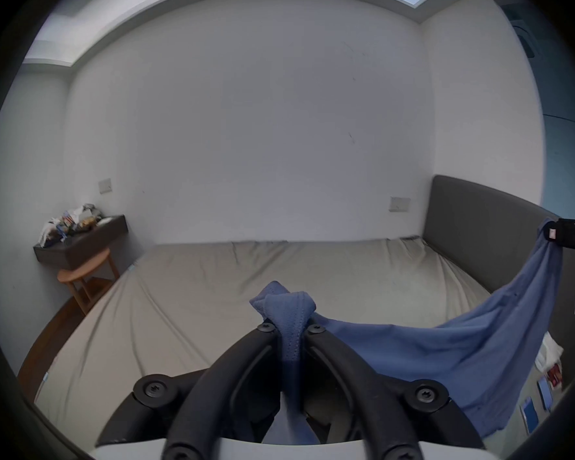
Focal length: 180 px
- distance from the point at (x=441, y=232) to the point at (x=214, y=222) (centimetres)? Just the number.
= 148.8
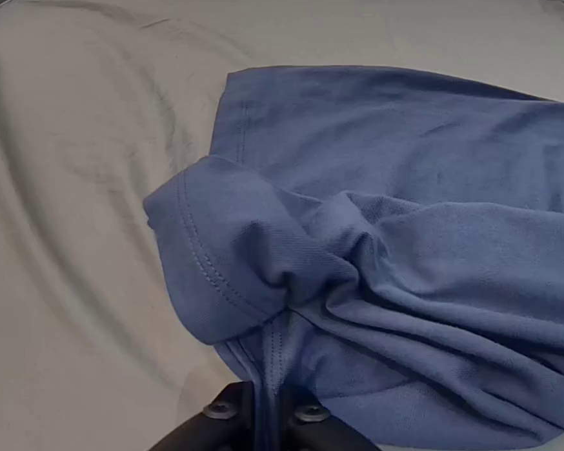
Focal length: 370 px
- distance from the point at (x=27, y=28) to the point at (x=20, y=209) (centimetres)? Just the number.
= 48.7
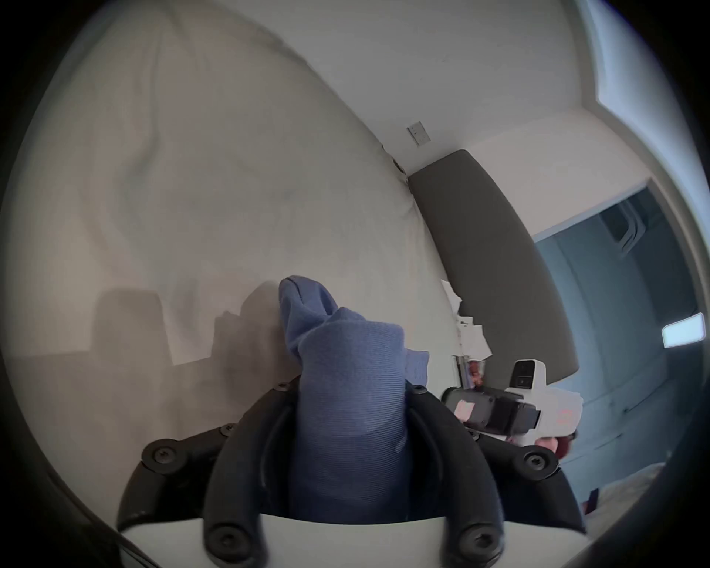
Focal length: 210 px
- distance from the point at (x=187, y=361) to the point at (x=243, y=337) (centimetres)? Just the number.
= 4.5
